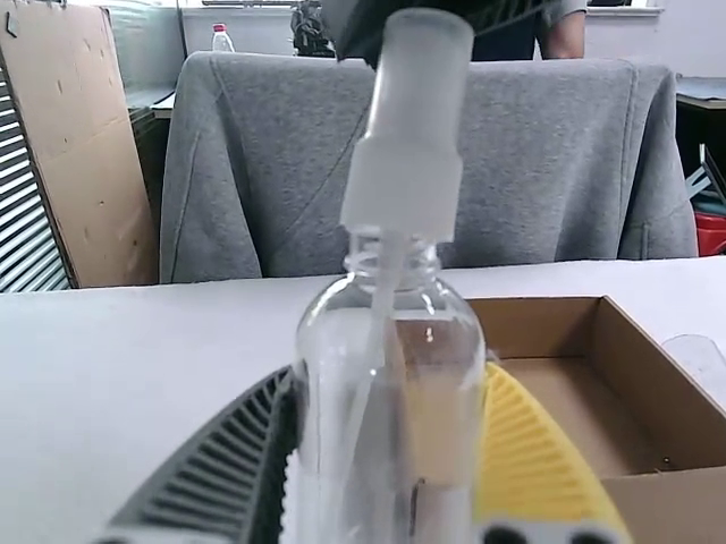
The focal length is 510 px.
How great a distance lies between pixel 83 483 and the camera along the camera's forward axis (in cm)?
27.2

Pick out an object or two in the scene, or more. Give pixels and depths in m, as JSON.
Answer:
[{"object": "cardboard box", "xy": [635, 375], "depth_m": 0.317}]

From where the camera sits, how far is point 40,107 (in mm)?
962

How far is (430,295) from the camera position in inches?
4.14

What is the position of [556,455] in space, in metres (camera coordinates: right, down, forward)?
(0.037, 0.035, 0.099)

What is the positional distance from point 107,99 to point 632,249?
3.887ft

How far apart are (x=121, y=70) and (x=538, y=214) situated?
4.173ft

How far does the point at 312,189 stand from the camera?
19.82 inches

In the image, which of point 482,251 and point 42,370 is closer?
point 42,370

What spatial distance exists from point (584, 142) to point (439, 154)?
450mm

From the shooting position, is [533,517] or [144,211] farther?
[144,211]

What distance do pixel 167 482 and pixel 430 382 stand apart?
0.052 metres

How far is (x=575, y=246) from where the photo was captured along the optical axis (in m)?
0.550

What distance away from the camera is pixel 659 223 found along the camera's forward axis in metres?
0.537

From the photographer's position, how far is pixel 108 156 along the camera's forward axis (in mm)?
1223

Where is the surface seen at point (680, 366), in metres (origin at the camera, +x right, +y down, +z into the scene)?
(0.173, 0.051, 0.282)

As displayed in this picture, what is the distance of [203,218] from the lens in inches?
19.91

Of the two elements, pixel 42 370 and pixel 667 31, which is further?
pixel 667 31
